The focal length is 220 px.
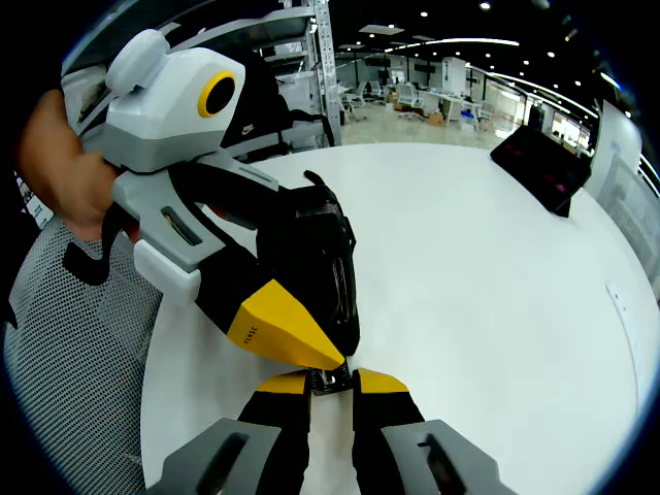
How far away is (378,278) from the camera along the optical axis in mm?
180

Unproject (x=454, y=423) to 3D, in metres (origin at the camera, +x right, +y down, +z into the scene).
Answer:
(0.077, 0.103, 0.095)

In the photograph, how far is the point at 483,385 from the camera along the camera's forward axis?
10.7 centimetres

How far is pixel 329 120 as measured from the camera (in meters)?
0.748

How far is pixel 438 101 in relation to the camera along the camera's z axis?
108.82 inches

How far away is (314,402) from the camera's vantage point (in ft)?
0.388

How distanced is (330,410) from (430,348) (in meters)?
0.080

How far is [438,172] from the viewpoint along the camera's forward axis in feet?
0.994

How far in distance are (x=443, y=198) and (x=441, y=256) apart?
0.358 feet

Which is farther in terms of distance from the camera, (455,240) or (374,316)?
(455,240)

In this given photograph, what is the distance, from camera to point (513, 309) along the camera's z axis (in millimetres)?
139

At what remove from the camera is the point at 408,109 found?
3.201 metres

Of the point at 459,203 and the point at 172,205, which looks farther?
the point at 459,203

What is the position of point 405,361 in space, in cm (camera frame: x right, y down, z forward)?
(4.9, 6.7, 13.1)

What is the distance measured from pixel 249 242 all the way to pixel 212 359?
0.447 feet

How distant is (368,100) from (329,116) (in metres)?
4.278

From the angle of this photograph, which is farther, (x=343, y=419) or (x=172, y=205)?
(x=343, y=419)

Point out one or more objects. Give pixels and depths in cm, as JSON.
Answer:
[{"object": "black bag", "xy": [314, 253], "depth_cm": 10.4}, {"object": "blade", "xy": [331, 383], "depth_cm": 11.8}]
